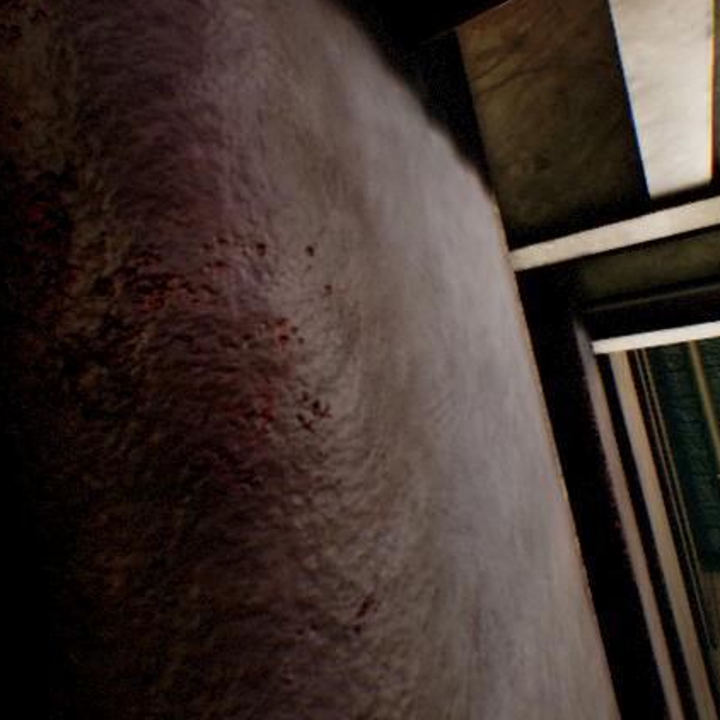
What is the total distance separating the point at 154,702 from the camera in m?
0.63

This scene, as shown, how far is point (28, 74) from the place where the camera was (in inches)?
23.0

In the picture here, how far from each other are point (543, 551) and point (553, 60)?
1.51 m

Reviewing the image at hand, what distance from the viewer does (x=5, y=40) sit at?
0.58m

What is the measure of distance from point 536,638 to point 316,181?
3.38ft

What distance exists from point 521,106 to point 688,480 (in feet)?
29.7

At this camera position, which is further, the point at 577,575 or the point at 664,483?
the point at 664,483

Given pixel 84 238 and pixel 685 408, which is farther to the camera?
pixel 685 408

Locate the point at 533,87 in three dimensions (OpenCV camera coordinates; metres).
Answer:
(0.57, -0.92, 1.84)

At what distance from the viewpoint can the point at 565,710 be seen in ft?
4.30

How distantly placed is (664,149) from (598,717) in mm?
1427

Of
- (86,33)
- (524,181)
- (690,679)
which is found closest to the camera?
(86,33)

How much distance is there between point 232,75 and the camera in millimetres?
663

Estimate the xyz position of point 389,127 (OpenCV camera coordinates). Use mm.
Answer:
(53, -446, 1017)

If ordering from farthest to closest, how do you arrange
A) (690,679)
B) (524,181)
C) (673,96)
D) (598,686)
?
(690,679) > (524,181) > (598,686) > (673,96)

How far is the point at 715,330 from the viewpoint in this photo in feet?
9.33

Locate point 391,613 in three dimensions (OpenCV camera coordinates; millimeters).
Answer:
(34, 324, 751)

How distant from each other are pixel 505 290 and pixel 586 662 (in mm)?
980

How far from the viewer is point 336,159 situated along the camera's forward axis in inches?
31.4

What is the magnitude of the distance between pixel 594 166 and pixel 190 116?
1549mm

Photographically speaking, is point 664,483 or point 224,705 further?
point 664,483

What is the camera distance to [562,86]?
1.81 metres

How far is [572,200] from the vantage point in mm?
1852
